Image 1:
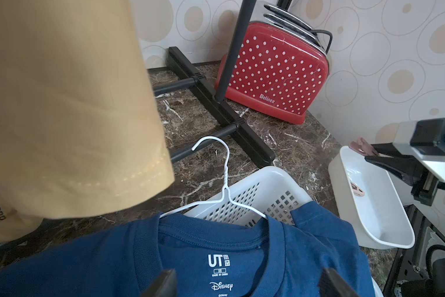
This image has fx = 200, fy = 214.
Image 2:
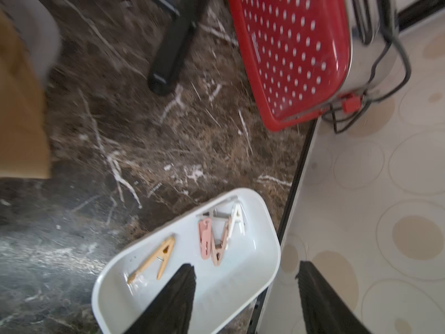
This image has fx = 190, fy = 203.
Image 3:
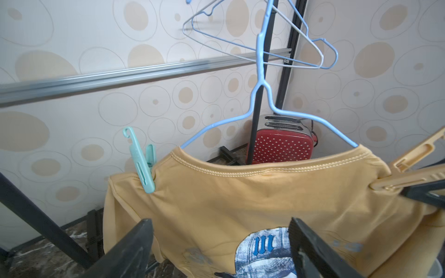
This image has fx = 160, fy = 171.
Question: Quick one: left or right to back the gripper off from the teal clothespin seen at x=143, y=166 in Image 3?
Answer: Right.

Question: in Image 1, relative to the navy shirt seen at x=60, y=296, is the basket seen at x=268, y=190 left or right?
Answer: Right.

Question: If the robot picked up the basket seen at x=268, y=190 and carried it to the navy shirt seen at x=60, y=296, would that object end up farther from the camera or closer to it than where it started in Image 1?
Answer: Closer.

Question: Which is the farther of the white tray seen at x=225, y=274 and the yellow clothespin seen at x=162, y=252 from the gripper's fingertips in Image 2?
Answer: The white tray.

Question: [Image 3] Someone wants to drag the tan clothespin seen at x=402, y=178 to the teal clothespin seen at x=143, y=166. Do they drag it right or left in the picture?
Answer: Left.

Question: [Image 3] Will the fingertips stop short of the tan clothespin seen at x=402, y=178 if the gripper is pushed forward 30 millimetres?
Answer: Yes.

